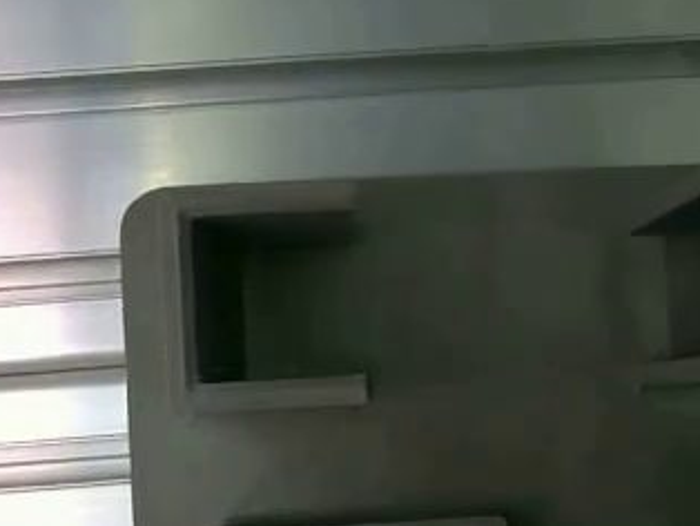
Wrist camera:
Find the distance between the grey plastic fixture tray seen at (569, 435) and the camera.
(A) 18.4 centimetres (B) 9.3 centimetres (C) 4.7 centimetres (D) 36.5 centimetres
(A)
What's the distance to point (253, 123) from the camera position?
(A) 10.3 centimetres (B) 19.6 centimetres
(B)
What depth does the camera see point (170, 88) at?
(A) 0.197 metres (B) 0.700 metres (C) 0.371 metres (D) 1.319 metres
(A)
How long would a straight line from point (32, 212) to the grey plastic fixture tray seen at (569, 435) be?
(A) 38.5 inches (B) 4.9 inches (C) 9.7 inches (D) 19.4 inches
(B)
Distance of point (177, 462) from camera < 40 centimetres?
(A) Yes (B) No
(A)
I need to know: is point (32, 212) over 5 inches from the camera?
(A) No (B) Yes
(B)
